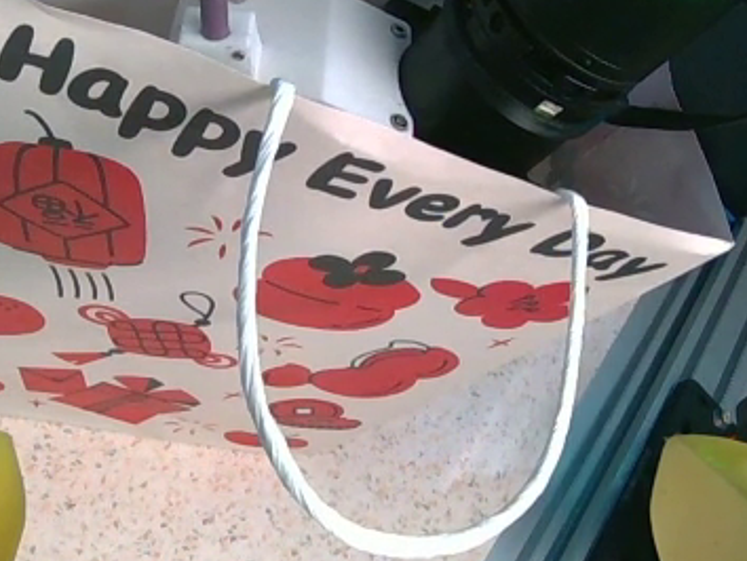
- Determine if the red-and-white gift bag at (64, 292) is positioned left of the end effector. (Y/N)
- Y.
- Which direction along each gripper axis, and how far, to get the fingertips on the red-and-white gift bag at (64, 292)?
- Left by 8.7 cm, down by 8.0 cm, forward by 14.8 cm.
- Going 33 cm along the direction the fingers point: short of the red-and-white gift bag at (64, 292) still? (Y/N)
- N.
